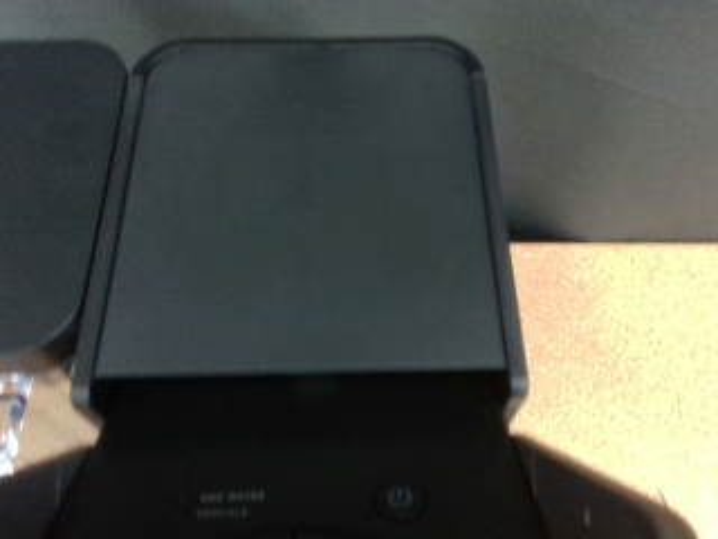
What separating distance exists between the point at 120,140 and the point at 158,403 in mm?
87

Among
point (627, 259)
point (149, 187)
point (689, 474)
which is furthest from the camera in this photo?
point (627, 259)

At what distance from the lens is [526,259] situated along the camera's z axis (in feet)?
1.809

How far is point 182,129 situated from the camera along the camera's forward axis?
0.732 feet

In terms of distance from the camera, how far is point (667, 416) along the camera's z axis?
1.611 feet

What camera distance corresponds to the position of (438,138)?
0.223 metres

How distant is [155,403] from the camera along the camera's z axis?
7.44 inches

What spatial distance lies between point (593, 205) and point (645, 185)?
0.147 ft

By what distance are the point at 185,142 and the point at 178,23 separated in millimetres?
184

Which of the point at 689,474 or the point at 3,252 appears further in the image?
the point at 689,474

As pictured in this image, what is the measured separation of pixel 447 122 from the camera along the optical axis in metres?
0.226

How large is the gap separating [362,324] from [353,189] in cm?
4.5

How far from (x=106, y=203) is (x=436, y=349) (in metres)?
0.109

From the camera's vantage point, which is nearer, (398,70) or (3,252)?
(3,252)

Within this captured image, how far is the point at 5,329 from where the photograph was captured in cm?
19.2

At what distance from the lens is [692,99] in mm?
387

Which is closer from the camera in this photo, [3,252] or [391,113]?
[3,252]

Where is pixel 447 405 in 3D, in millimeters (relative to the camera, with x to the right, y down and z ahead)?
(21, 37, 187)

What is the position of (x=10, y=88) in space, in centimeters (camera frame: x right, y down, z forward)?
(-12.0, -6.0, 23.0)

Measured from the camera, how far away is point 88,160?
0.217 metres

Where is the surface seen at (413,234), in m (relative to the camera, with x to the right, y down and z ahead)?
(0.013, -0.010, 0.207)

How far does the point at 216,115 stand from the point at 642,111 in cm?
28.2

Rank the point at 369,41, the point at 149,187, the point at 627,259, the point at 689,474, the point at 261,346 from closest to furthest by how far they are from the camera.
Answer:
1. the point at 261,346
2. the point at 149,187
3. the point at 369,41
4. the point at 689,474
5. the point at 627,259
